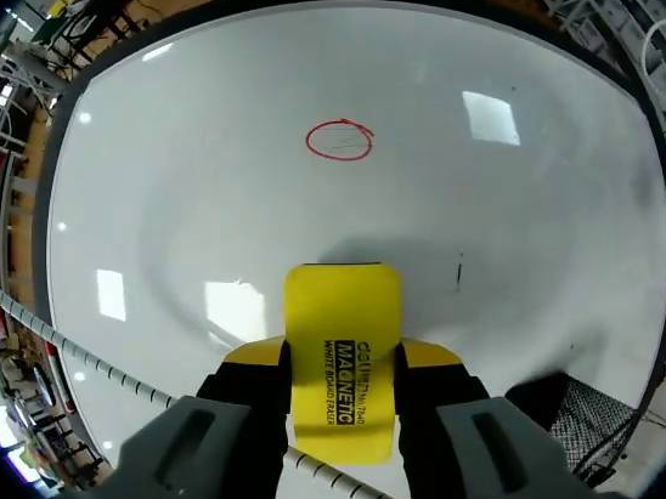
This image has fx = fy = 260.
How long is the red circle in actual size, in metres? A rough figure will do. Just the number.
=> 0.04
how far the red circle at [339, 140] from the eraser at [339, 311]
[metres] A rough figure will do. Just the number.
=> 0.10
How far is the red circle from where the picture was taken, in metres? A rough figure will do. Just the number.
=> 0.15
